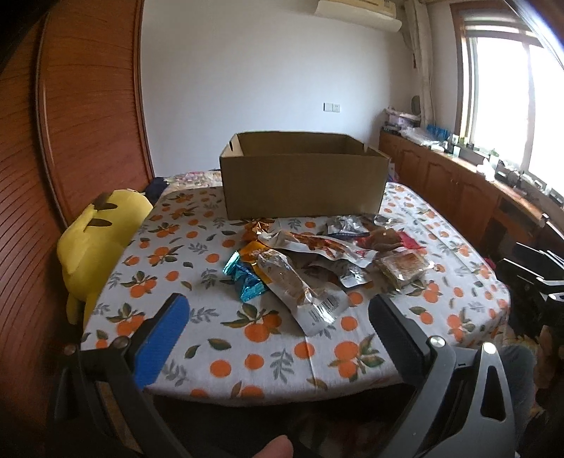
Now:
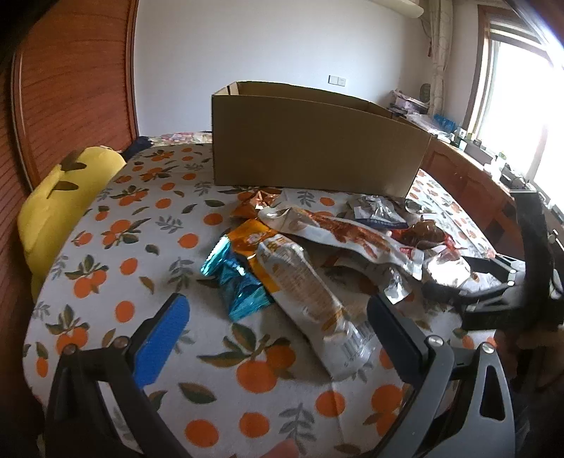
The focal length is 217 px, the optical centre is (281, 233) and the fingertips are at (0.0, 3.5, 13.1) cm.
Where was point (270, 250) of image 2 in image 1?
[265, 259]
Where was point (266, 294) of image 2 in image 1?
[263, 285]
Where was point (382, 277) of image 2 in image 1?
[341, 271]
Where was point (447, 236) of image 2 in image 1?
[405, 238]
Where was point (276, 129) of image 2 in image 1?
[266, 178]
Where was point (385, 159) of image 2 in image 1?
[352, 186]
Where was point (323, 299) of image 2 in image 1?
[297, 284]
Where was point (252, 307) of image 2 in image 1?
[255, 293]
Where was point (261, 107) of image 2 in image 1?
[254, 164]
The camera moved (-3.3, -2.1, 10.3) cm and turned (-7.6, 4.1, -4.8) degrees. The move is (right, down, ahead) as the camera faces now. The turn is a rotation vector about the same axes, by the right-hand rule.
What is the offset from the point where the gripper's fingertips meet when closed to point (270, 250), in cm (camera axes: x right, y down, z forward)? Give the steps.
Match in image 1: (265, 259)
Lens distortion: small
Without the rotation = (265, 259) rotated by (7.6, -4.1, 4.8) degrees = (249, 228)
Disparity in y = 228 - 250 = -22 px
Pixels from centre = 228 - 233 = -5 px
Depth = (focal length * move down - pixels from centre * move ahead) / disparity = (217 * (-2.1) - (-5) * 10.3) / (-22) = (-455.7 - (-51.5)) / (-22) = -404.2 / (-22) = 18.4 cm
Right of the camera = (x - centre x) * depth / focal length = (270 - 281) * 18.4 / 217 = -0.9 cm
Down from the camera = (y - centre y) * depth / focal length = (250 - 233) * 18.4 / 217 = 1.4 cm
From the fingertips = (right, down, depth) - fingertips = (-0.9, 1.4, 18.4) - (0.0, 3.5, 13.1) = (-0.9, -2.1, 5.3) cm
Is that point where the fingertips would close? no
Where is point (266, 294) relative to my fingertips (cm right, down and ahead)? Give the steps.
Match in image 1: (263, 285)
Lens distortion: small
Without the rotation = (263, 285) rotated by (7.6, -4.1, 4.8) degrees = (245, 253)
Disparity in y = 253 - 294 = -41 px
Pixels from centre = 253 - 233 = 20 px
Depth = (focal length * move down - pixels from centre * move ahead) / disparity = (217 * (-2.1) - 20 * 10.3) / (-41) = (-455.7 - 206) / (-41) = -661.7 / (-41) = 16.1 cm
Right of the camera = (x - centre x) * depth / focal length = (266 - 281) * 16.1 / 217 = -1.1 cm
Down from the camera = (y - centre y) * depth / focal length = (294 - 233) * 16.1 / 217 = 4.5 cm
From the fingertips = (right, down, depth) - fingertips = (-1.1, 4.5, 16.1) - (0.0, 3.5, 13.1) = (-1.1, 1.0, 3.0) cm
Is that point where the fingertips would close? no
